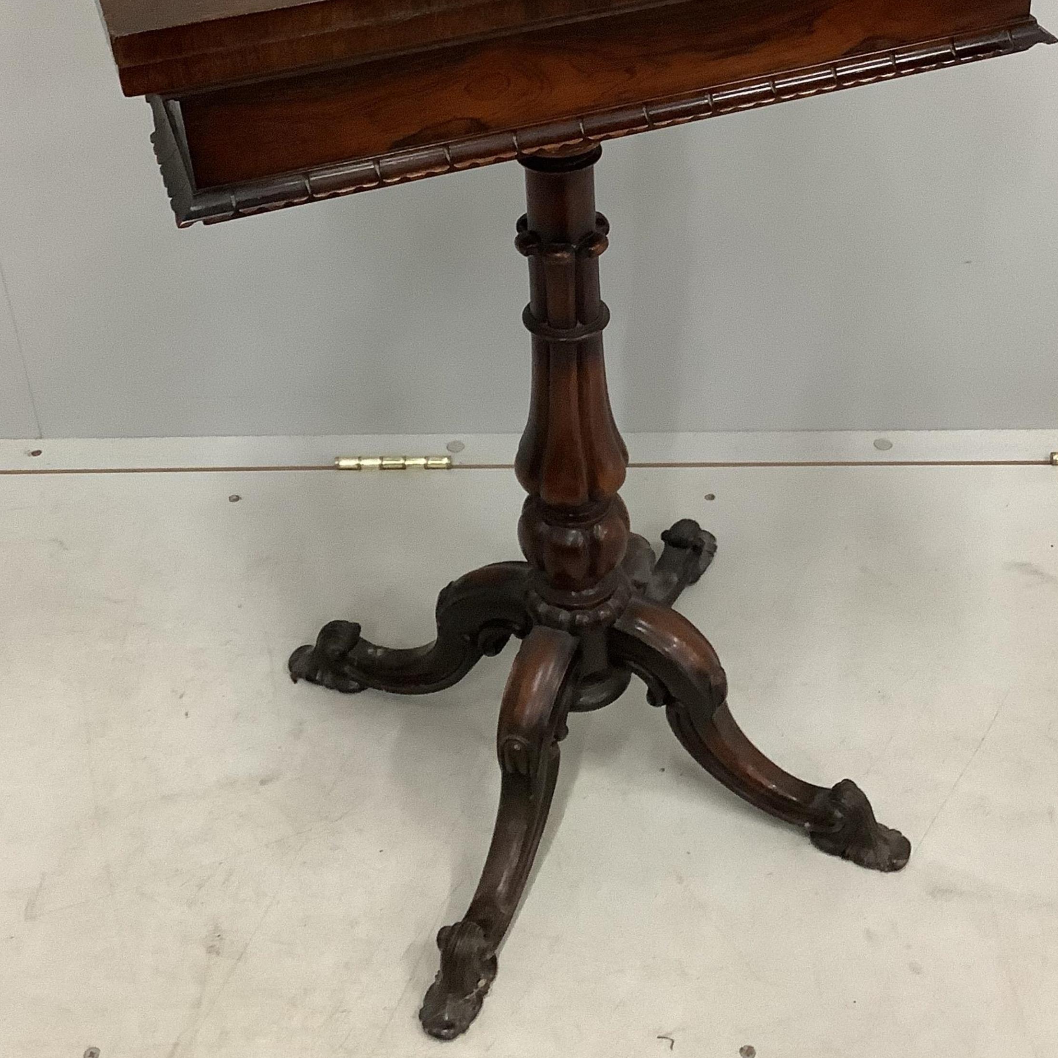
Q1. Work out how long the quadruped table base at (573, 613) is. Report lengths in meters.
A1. 0.56 meters.

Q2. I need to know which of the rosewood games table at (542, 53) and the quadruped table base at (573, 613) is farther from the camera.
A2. The quadruped table base.

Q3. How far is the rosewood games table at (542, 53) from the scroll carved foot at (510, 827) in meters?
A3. 0.57 meters.

